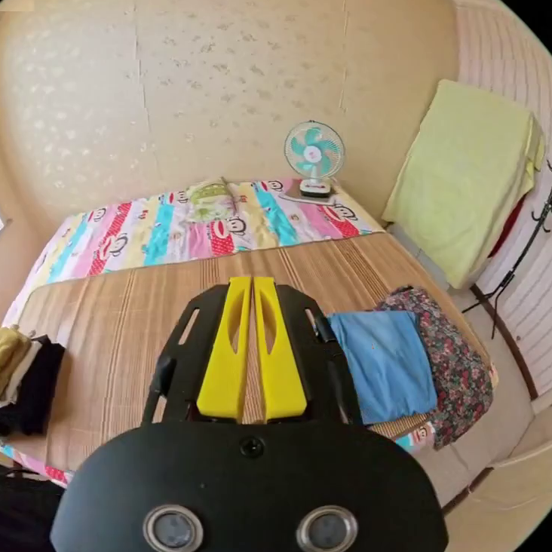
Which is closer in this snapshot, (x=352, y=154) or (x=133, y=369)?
(x=133, y=369)

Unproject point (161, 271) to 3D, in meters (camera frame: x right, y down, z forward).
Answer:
(-0.498, -0.025, 0.837)

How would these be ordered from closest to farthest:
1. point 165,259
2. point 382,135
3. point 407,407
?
1. point 407,407
2. point 165,259
3. point 382,135

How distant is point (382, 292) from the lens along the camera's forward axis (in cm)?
81.2

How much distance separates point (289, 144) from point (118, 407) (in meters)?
1.498

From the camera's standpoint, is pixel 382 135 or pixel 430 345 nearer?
pixel 430 345

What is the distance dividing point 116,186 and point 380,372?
1.798m

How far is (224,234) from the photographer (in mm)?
1031

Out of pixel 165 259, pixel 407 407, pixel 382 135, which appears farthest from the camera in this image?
pixel 382 135

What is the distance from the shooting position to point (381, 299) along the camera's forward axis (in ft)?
2.593

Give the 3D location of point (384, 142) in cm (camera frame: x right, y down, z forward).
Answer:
(87.6, -103.5, 137.7)

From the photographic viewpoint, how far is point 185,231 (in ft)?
3.437

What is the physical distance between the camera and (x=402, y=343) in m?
0.590

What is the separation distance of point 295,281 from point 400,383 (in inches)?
20.18

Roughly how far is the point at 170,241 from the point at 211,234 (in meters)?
0.215

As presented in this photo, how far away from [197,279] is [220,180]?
83.6 cm

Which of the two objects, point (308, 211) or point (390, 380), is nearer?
point (390, 380)

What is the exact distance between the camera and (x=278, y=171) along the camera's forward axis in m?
1.456

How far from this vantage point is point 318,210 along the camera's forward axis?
4.006 feet

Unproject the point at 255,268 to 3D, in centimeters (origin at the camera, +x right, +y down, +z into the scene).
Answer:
(-8.5, -3.0, 87.3)

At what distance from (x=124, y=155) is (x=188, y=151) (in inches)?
17.66

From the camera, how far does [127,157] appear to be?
105.3 centimetres

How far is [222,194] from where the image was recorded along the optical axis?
1.206m
